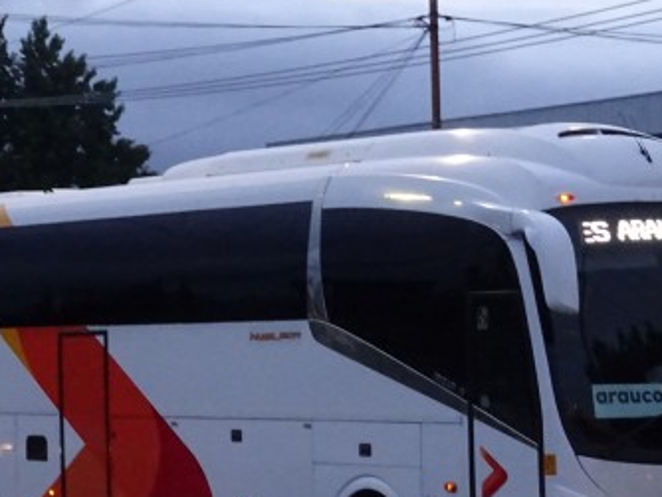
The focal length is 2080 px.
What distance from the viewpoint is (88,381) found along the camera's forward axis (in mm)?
19582

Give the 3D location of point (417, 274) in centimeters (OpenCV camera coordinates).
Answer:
(67, 20, 1609)

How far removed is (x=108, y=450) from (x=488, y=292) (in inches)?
210

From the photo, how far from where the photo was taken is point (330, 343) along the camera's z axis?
55.3ft

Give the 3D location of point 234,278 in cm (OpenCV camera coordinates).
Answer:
(-83, 26, 1792)

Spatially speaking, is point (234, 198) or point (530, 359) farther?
point (234, 198)

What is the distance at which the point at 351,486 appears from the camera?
54.5ft

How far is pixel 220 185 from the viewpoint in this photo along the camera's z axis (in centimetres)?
1848

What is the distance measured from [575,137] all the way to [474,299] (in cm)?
160

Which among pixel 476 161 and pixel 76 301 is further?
pixel 76 301

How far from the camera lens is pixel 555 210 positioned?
15272 mm

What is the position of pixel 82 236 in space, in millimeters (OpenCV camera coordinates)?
(-2364, -113, 19786)

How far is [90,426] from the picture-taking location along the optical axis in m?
19.6

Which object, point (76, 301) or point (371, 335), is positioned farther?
point (76, 301)

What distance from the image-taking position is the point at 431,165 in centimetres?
1636

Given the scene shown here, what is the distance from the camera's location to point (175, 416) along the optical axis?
18.5 metres

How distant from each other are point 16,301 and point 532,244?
754 cm

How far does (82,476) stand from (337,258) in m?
4.25

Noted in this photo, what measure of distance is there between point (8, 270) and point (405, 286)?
5919 millimetres

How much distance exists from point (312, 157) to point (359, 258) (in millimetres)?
1807

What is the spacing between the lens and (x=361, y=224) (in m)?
16.7
